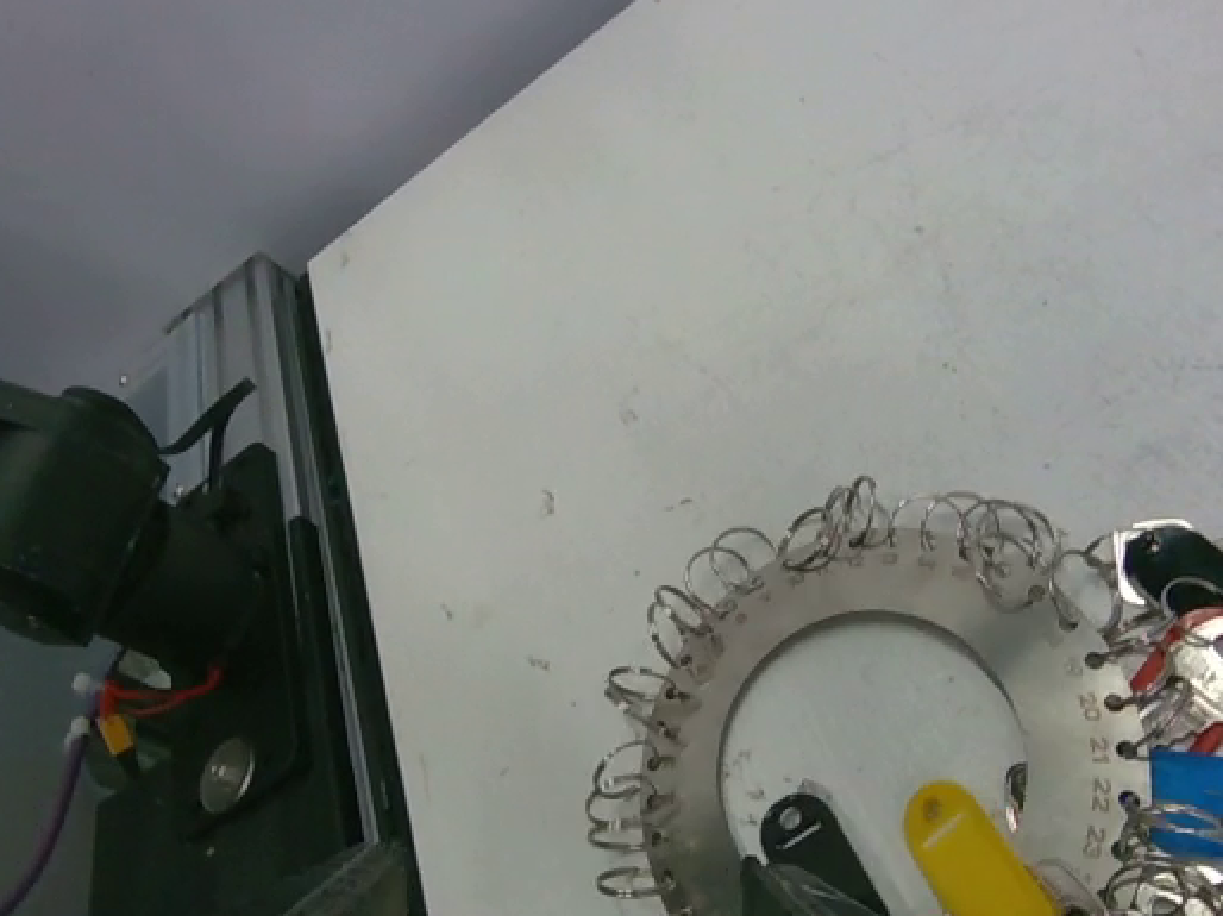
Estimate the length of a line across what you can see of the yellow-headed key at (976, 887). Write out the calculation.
Actual size ≈ 2.0 cm
Edges: (945, 908), (1019, 859)
Size in the image = √((1019 − 945)² + (908 − 859)²) = 89 px
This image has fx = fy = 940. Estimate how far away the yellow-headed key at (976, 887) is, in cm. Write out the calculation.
Depth = focal length × actual size / size in the image = 940 × 2.0 / 89 = 21.1 cm
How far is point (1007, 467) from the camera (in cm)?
27.3
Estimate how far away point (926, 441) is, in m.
0.292
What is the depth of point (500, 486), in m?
0.391
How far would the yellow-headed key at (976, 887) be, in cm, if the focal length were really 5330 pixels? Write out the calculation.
Depth = focal length × actual size / size in the image = 5330 × 2.0 / 89 = 119.8 cm
